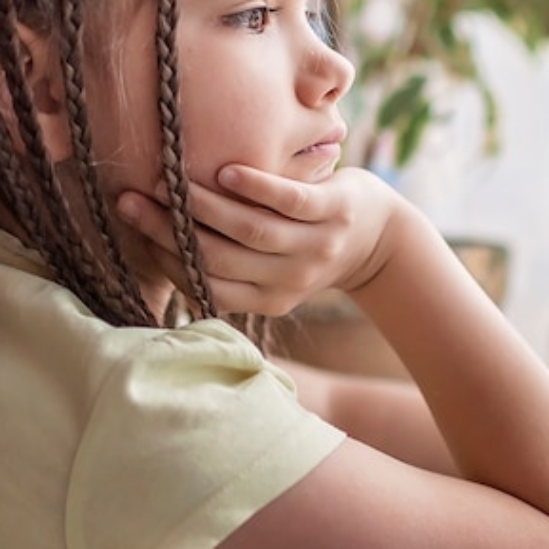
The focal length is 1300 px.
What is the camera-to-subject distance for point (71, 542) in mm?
611

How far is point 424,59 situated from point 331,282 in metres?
0.69

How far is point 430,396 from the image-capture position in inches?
30.3

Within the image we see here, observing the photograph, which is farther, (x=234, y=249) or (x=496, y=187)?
(x=496, y=187)

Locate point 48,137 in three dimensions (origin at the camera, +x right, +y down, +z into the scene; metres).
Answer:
(-0.13, -0.08, 0.74)

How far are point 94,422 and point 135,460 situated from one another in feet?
0.09

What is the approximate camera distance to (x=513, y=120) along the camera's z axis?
1614 millimetres

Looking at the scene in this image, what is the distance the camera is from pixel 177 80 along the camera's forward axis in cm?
71

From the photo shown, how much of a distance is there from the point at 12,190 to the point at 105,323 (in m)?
0.11

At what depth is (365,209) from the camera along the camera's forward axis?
0.76 metres

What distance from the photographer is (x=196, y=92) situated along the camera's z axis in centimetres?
72

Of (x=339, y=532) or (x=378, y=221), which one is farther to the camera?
(x=378, y=221)

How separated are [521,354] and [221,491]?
236 mm

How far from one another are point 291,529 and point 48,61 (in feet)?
0.99

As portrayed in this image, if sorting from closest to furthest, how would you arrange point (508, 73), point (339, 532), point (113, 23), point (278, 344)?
1. point (339, 532)
2. point (113, 23)
3. point (278, 344)
4. point (508, 73)

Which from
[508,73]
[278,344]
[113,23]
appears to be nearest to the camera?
[113,23]

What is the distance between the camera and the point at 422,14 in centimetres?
139

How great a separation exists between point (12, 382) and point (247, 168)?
0.59ft

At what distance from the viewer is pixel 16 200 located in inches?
27.7

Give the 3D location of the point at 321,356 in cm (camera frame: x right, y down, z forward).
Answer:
(4, 7, 120)

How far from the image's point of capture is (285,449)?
60cm

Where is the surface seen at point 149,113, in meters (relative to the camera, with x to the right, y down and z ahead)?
(-0.07, -0.09, 0.72)

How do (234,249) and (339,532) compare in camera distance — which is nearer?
(339,532)
